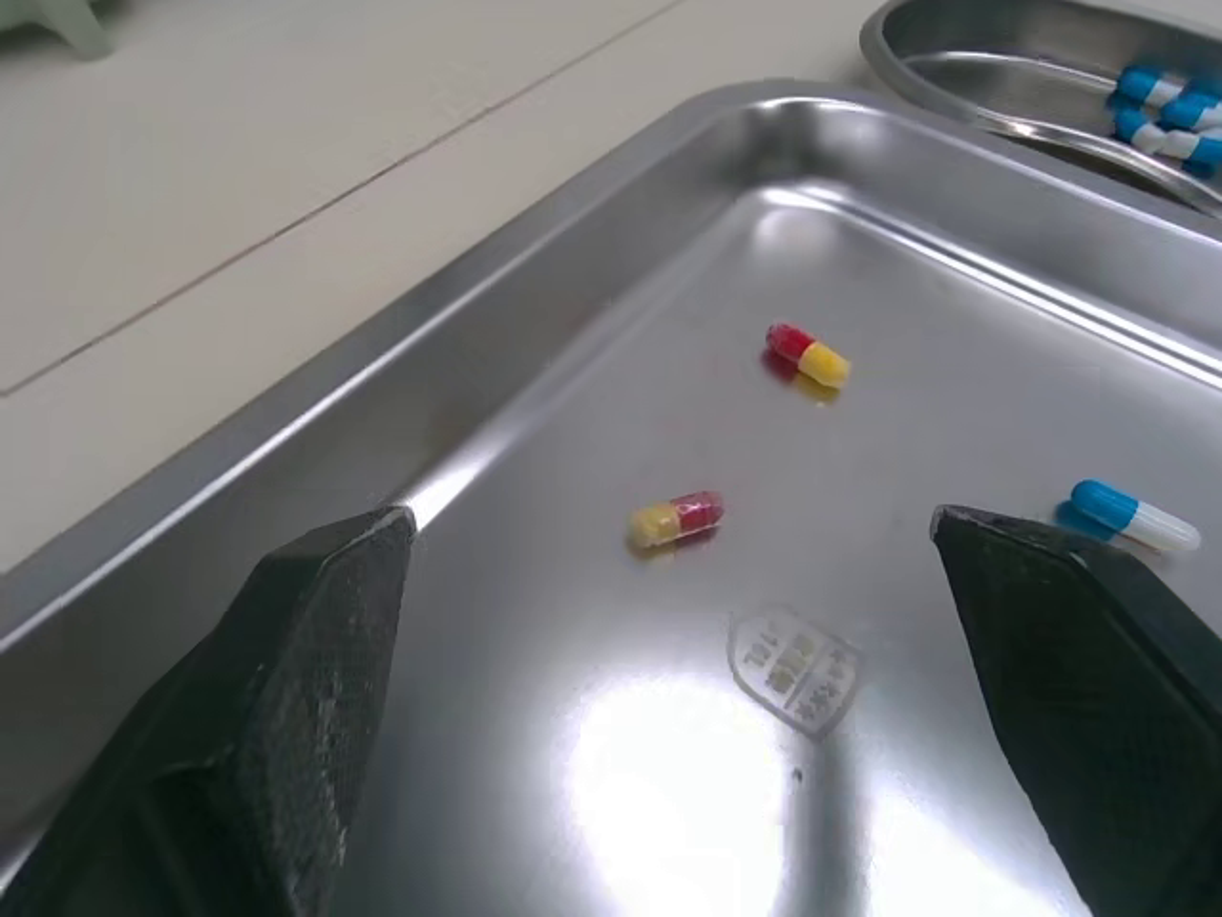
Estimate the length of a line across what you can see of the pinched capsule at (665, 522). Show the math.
Physical span ≈ 1.8 cm
Opposite edges: (631, 533), (722, 505)
Span in the image = √((722 − 631)² + (533 − 505)²) = 95 px
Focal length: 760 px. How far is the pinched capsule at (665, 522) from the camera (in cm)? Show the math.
Depth = focal length × physical span ÷ span in the image = 760 × 1.8 ÷ 95 = 14.4 cm
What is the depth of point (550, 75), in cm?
24.9
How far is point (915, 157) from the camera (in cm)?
20.5
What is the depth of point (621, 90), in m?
0.242
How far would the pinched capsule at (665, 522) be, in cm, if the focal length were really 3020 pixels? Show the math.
Depth = focal length × physical span ÷ span in the image = 3020 × 1.8 ÷ 95 = 57.2 cm
